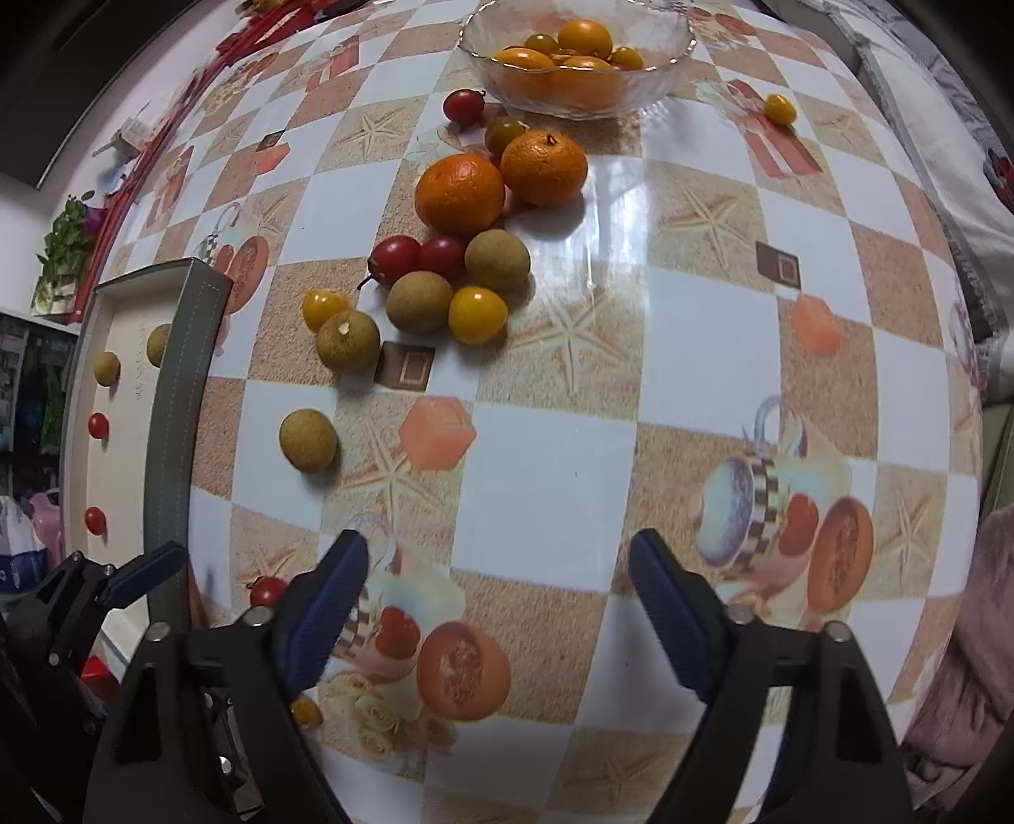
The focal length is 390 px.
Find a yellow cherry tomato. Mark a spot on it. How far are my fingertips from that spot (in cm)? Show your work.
Where the fingertips would meet: at (501, 540), depth: about 12.9 cm
Yellow cherry tomato: at (476, 315), depth: about 13.7 cm
Forward = object depth - fingertip depth = 13.7 - 12.9 = 0.8 cm
Right of the fingertips: about -0.9 cm
Down from the fingertips: about -7.9 cm
Distance = sqrt(forward^2 + right^2 + down^2) = sqrt(0.8^2 + (-0.9)^2 + (-7.9)^2) = 8.0 cm
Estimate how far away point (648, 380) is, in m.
0.141
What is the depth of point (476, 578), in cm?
14.6
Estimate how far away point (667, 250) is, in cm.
14.3
